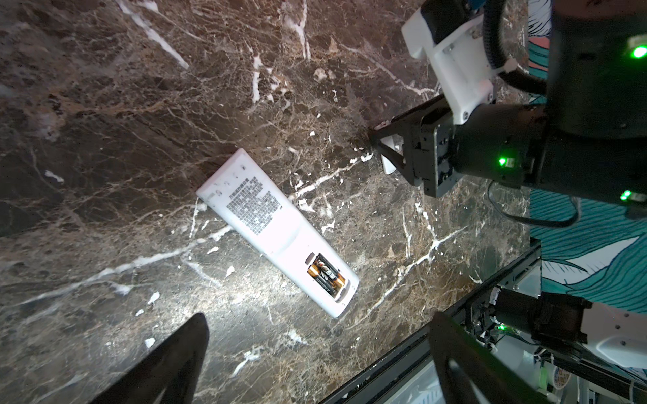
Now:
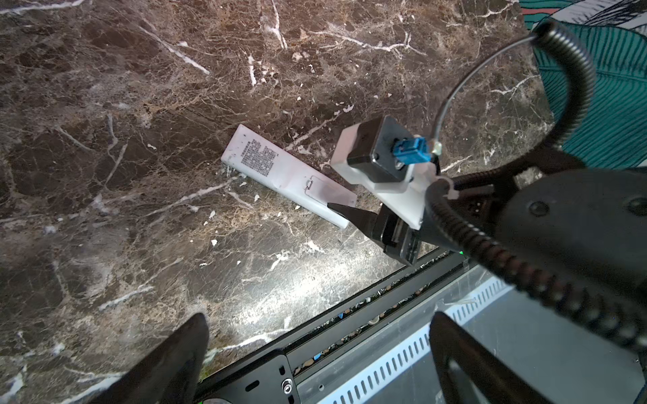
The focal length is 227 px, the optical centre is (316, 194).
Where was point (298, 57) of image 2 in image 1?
[322, 75]
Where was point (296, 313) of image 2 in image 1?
out of view
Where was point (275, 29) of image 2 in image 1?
[299, 28]
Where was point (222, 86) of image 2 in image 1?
[206, 93]
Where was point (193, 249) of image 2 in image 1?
[109, 357]
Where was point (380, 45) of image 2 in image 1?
[412, 86]
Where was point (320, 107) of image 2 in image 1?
[335, 150]
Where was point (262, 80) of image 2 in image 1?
[268, 97]
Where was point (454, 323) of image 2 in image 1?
on the gripper
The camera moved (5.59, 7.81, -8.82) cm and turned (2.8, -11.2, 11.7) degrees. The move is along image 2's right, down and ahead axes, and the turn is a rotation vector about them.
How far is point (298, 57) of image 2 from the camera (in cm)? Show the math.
Match in image 1: (322, 75)
Lens distortion: small, but non-square pixels can throw off triangulation
Depth ≈ 33.0 cm
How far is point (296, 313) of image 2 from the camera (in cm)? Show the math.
Match in image 1: out of view, so can't triangulate
Depth ≈ 29.4 cm
